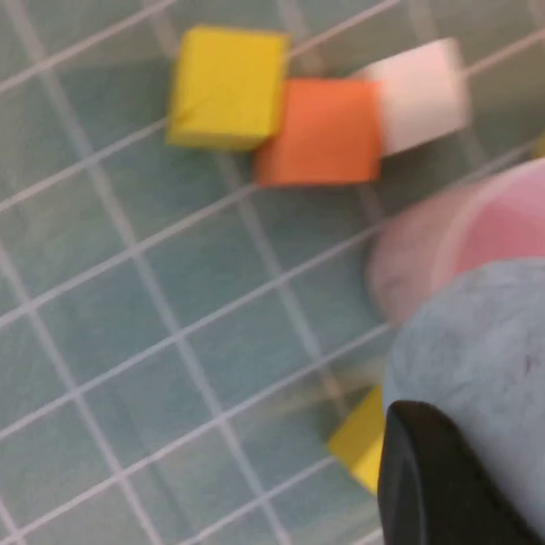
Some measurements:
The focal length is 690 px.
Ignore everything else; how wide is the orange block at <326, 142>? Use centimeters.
about 3.8 cm
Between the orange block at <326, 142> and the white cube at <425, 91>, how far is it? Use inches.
about 1.6 in
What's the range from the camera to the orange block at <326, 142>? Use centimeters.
about 25.3 cm
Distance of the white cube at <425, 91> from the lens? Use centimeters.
about 25.6 cm
